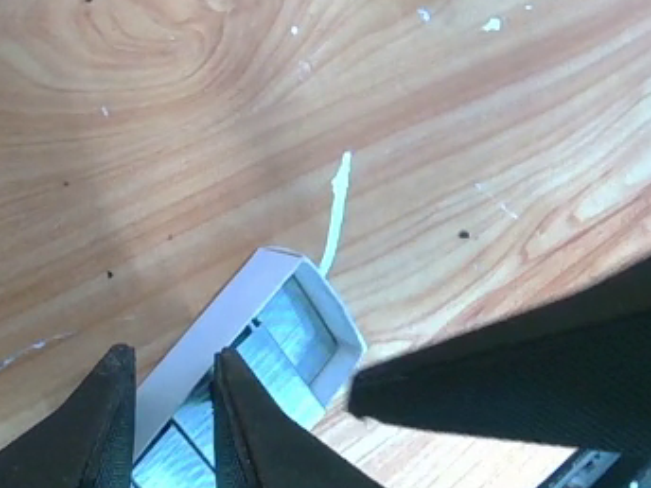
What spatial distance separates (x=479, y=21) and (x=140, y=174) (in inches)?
4.10

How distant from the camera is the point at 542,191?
9.48 inches

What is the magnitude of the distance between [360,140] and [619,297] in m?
0.086

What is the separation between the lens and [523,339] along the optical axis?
0.119 meters

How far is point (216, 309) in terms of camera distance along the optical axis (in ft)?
0.527

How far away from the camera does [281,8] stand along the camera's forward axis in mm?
167

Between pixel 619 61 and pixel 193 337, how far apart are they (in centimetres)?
16.7

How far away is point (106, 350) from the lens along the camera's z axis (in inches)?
5.81

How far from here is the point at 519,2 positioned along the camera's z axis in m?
0.223

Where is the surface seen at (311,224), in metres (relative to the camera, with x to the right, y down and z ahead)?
(-0.004, -0.004, 0.181)

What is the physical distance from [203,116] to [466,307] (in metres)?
0.098

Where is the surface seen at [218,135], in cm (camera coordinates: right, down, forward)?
(-2.1, -2.1, 16.0)

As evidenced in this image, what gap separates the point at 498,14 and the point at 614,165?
0.241 feet

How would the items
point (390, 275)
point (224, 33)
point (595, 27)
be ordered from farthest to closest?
1. point (595, 27)
2. point (390, 275)
3. point (224, 33)

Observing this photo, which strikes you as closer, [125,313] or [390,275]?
[125,313]

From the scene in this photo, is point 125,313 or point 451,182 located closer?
point 125,313

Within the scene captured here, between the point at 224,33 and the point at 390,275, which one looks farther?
the point at 390,275

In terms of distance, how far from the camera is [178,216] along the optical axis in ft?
0.510

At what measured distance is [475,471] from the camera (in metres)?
0.236

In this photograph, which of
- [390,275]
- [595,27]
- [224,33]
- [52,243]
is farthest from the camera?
[595,27]

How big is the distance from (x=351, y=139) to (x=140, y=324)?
2.56 inches

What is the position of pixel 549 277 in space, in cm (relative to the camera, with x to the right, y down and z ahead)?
(6.2, 1.0, 24.9)

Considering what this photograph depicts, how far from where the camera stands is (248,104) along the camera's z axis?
165 mm
